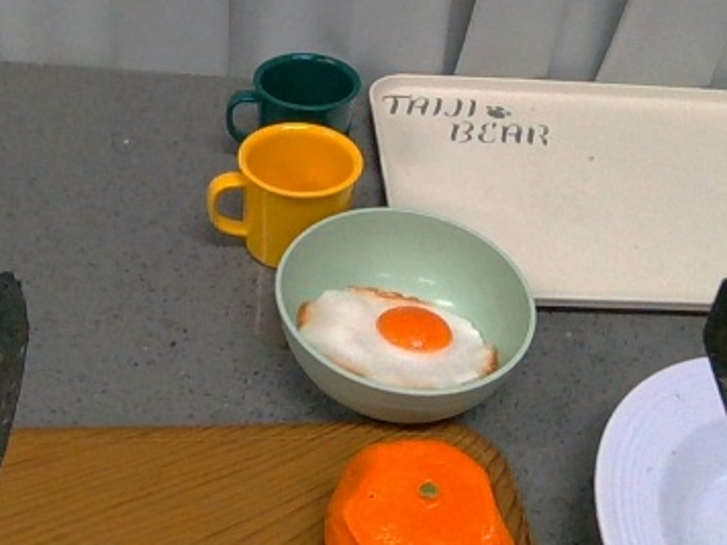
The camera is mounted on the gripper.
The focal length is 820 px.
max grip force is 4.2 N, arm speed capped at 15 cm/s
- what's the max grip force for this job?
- 4.2 N
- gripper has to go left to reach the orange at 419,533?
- no
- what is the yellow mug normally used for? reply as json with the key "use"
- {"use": "drinking beverages"}
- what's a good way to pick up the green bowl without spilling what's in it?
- grip the rim gently, keep it level
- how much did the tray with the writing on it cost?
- can't tell from the photo
